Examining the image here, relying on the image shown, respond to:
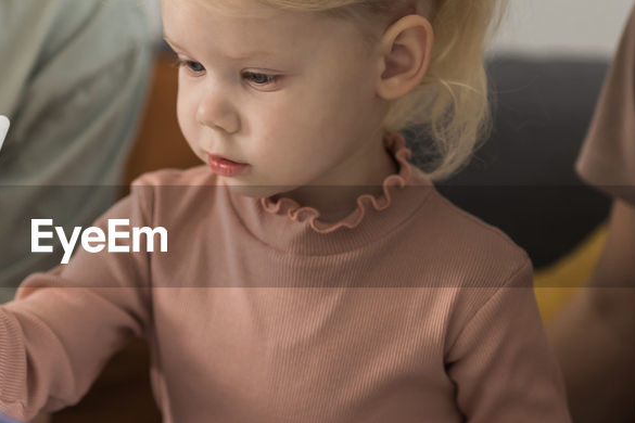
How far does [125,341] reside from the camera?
1090 mm

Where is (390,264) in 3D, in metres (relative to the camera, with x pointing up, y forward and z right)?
(-0.04, 1.02, 0.06)

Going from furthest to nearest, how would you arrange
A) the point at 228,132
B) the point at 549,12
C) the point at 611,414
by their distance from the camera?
the point at 549,12
the point at 611,414
the point at 228,132

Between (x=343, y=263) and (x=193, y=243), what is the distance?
0.43 ft

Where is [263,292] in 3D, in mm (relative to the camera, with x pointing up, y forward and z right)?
(-64, 1025, -43)

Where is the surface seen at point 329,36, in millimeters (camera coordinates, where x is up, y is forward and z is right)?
(128, 949, 8)

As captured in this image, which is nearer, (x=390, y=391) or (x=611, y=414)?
(x=390, y=391)

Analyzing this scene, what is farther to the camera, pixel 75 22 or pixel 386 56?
pixel 75 22

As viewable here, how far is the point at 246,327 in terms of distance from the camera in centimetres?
102

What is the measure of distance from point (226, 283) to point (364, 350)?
0.12 meters

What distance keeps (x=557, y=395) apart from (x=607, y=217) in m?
0.60

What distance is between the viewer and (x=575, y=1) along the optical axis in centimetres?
246

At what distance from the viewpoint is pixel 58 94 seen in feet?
4.00

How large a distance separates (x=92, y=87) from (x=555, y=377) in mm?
516

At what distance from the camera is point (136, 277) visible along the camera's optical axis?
1073mm

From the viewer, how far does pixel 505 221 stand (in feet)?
5.08

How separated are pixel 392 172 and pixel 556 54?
73 cm

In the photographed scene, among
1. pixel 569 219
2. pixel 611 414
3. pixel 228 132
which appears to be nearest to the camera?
pixel 228 132

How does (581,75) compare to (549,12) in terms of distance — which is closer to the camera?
(581,75)

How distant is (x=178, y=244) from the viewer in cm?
107

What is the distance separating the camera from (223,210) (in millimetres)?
1059

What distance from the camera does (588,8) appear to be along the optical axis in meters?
2.46

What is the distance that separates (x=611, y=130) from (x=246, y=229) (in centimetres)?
34
